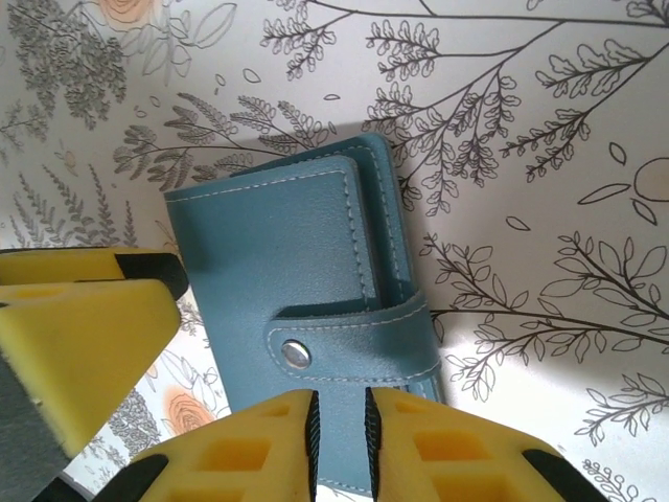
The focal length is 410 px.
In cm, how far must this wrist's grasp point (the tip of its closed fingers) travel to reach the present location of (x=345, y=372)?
1.8

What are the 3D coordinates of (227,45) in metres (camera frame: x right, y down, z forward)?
(-0.034, -0.063, 0.125)

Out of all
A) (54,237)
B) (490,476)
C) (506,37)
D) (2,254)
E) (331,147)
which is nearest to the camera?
(490,476)

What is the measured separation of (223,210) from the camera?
0.119 meters

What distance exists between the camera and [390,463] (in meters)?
0.065

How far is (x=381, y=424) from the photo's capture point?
2.94 inches

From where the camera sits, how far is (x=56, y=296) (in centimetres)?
9.1

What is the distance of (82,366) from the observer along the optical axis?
89mm

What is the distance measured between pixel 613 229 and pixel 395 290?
50 millimetres

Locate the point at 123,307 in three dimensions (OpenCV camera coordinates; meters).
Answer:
(-0.053, 0.014, 0.100)

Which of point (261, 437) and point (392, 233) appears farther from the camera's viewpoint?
point (392, 233)

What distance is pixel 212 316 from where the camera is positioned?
13.6cm

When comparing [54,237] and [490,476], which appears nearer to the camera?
[490,476]

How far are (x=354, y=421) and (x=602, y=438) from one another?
6.3cm

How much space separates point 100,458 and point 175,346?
0.154 m

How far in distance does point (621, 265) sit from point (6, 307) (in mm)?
127

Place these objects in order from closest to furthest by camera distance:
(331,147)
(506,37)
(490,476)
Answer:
1. (490,476)
2. (506,37)
3. (331,147)

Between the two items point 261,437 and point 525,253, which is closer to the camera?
point 261,437

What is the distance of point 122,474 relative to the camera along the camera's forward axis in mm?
60

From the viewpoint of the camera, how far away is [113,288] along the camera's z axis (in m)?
0.100

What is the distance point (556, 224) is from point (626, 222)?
13 millimetres

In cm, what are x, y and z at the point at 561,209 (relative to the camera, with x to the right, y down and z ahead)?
(5.0, -0.9, 9.0)

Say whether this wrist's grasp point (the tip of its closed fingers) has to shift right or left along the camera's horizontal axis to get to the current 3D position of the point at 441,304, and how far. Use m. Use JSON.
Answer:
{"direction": "right", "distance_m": 0.027}

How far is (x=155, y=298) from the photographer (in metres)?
0.108

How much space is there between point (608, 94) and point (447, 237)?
0.148 ft

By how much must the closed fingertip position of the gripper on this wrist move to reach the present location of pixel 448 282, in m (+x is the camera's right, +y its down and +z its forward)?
(0.028, -0.027, 0.015)

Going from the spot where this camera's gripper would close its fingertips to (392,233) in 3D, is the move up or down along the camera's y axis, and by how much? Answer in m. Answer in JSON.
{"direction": "up", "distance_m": 0.040}
